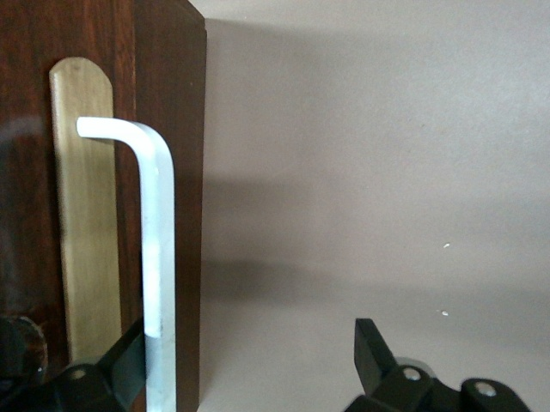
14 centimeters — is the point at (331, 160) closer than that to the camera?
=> no
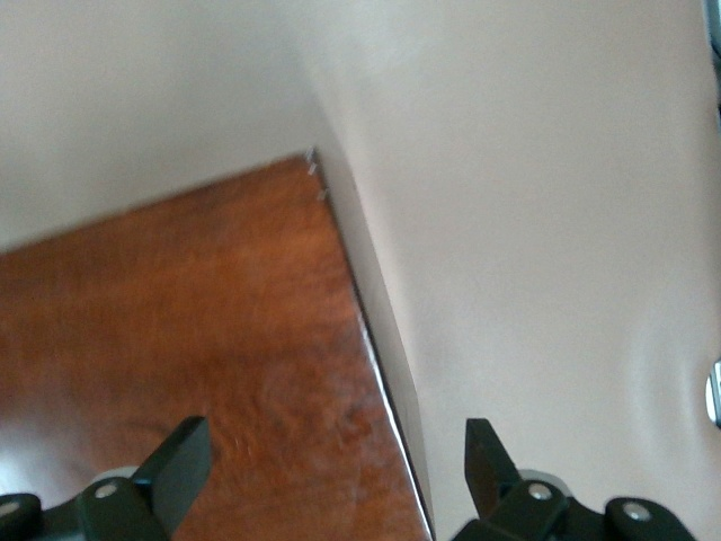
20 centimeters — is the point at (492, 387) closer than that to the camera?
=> no
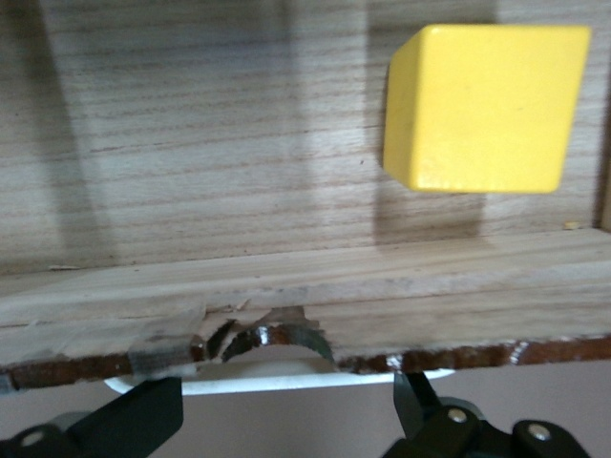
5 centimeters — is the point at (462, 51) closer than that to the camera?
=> no
